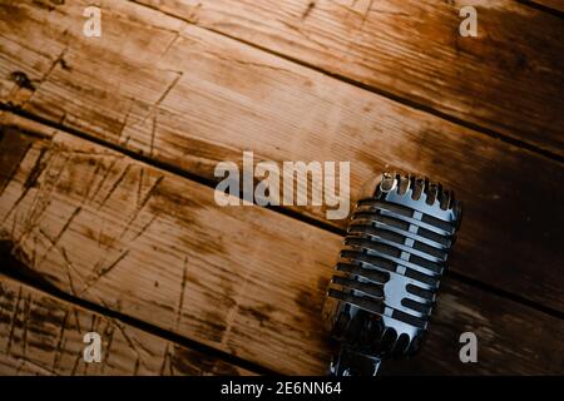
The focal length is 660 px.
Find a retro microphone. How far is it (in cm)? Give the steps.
Location: (389, 271)
Edge pixels: (354, 374), (421, 181)
Size in pixels = sqrt((421 - 354)^2 + (374 - 181)^2) = 204 px
Real size ≈ 15.5 cm
Depth = focal length * real size / size in pixels = 660 * 15.5 / 204 = 50.1 cm
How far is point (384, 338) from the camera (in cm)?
50.0
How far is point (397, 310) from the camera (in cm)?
49.9
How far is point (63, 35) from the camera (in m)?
0.63
